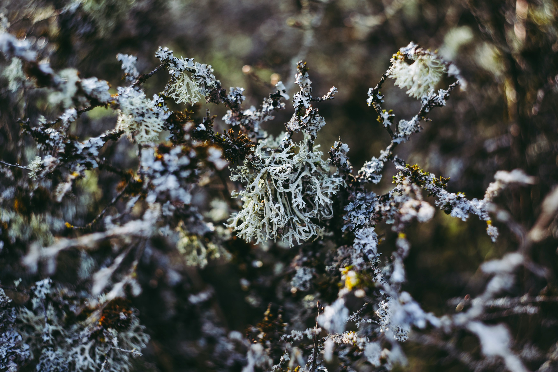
Between pixel column 8, row 271 and the branch located at column 102, row 211, the lens is nearest to the branch located at column 102, row 211.
The camera sees the dark branch located at column 148, row 75 at a depth of 14.0 centimeters.
The estimated depth of pixel column 89, row 261 from the camera is 21.1 centimeters.
The distance from the camera to the white lichen clump located at column 285, row 194 is 14.3 centimeters.
